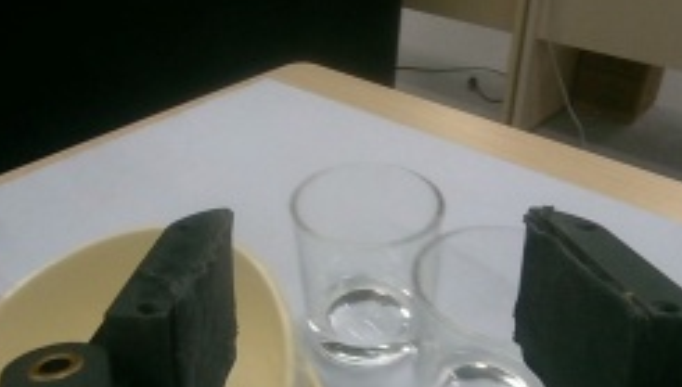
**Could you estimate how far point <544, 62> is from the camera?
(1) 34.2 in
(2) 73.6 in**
(2) 73.6 in

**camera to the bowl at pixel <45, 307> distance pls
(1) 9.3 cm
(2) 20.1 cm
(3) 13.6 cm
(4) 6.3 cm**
(2) 20.1 cm

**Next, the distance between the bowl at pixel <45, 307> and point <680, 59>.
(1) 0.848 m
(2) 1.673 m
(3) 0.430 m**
(2) 1.673 m

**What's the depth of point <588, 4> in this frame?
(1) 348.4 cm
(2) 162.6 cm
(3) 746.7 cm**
(2) 162.6 cm

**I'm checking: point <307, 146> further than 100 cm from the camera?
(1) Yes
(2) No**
(2) No

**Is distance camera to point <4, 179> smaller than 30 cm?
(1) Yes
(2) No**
(2) No

